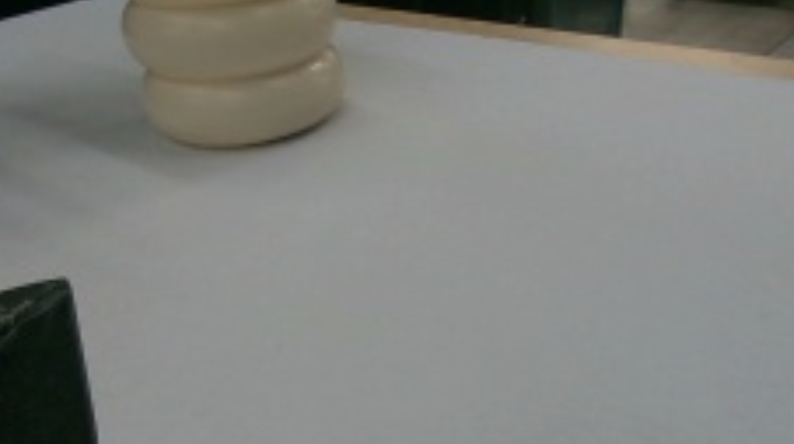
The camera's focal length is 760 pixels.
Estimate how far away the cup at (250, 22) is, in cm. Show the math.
Real size ≈ 9.5 cm
Edges: (124, 22), (334, 22)
Size in the image = 334 - 124 = 210 px
Depth = focal length · real size / size in the image = 760 · 9.5 / 210 = 34.4 cm
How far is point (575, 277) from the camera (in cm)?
25.3
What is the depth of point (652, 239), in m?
0.270
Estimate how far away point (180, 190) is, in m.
0.332
